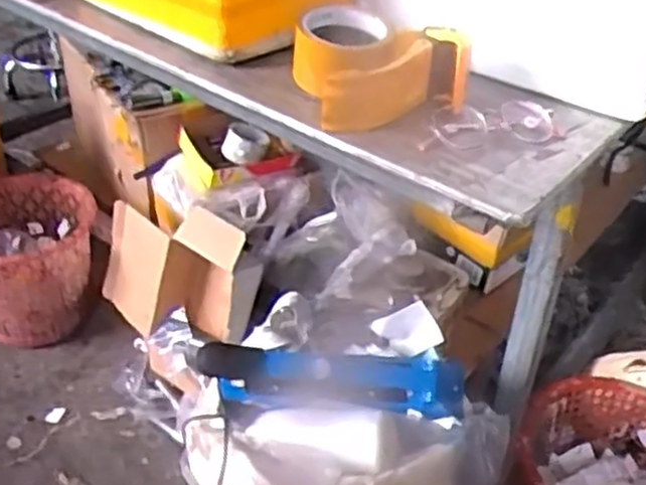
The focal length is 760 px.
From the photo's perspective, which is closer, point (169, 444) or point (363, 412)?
point (363, 412)

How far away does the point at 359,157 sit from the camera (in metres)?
0.656

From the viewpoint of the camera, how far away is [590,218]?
190.2 cm

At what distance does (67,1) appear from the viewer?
0.844 metres

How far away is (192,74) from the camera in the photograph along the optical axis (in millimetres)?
743

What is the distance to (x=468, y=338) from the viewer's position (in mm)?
1371

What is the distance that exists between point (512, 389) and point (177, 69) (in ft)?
1.959

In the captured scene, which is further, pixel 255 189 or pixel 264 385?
pixel 255 189

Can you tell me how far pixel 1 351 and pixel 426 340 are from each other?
916 mm

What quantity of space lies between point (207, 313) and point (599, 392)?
2.156 ft

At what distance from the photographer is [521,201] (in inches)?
23.01

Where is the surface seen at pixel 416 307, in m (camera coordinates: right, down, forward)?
(0.120, 0.083, 0.975)

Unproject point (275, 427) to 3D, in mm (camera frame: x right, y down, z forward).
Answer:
(-58, 224, 934)

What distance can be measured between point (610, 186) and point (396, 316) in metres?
1.102

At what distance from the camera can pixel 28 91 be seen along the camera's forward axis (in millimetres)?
2315

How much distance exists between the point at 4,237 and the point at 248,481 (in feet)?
2.704

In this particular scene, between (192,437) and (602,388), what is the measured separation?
2.082ft

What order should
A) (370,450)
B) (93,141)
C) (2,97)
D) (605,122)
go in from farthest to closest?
(2,97)
(93,141)
(370,450)
(605,122)

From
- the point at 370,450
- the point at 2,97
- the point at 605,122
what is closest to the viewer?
the point at 605,122

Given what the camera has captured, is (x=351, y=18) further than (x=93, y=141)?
No

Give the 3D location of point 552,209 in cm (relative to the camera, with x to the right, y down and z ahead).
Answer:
(25.6, -3.6, 83.1)

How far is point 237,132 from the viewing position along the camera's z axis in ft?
4.461

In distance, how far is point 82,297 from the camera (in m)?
1.492
